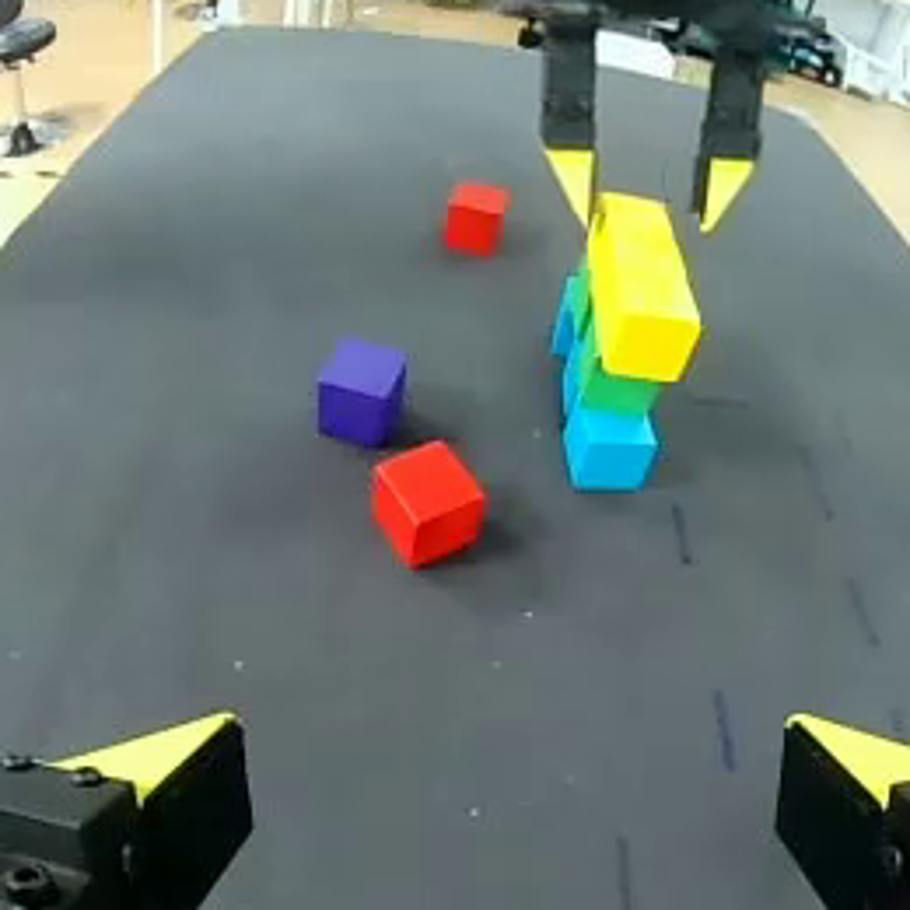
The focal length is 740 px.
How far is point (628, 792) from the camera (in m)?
0.234
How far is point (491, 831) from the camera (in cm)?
21.6
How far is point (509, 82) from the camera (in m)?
0.633
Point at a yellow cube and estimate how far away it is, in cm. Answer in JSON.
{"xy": [638, 281], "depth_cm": 27.4}
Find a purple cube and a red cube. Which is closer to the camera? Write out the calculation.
Purple cube: at (358, 390), depth: about 28.8 cm
Red cube: at (428, 502), depth: about 26.1 cm
Depths: 26.1 < 28.8
Closer to the camera: red cube
